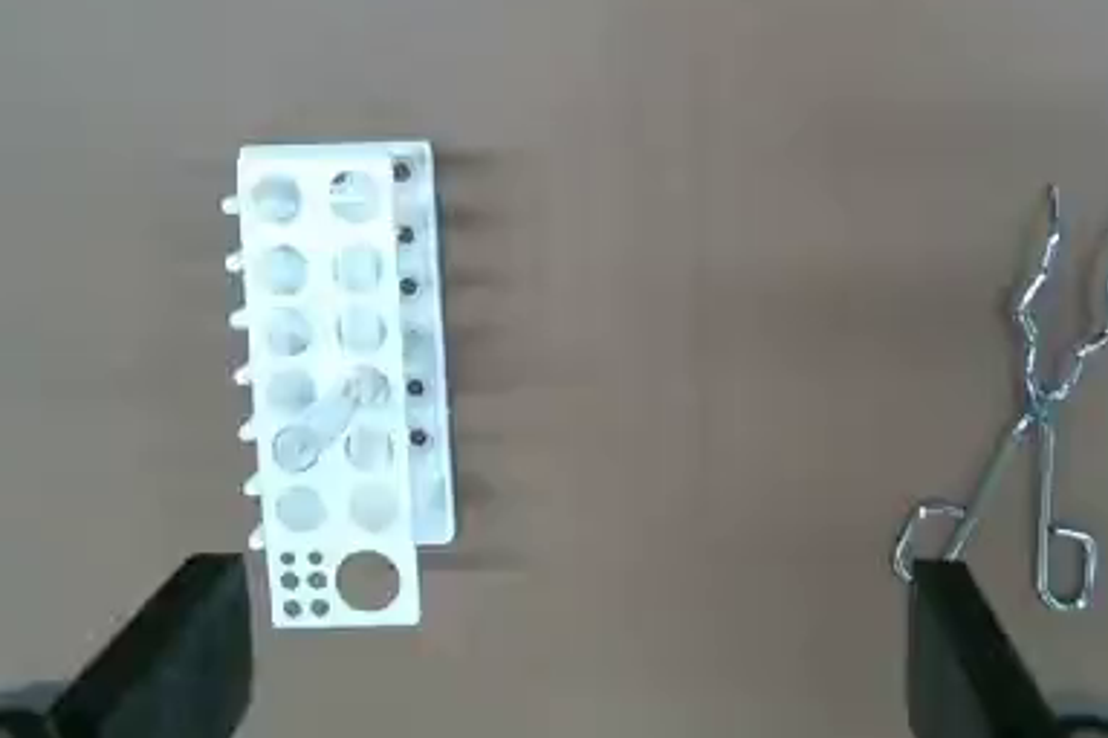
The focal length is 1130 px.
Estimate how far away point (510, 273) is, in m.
0.600
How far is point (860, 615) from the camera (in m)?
0.624
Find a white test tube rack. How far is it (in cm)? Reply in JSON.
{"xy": [339, 383], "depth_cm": 51.0}
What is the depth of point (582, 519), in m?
0.618
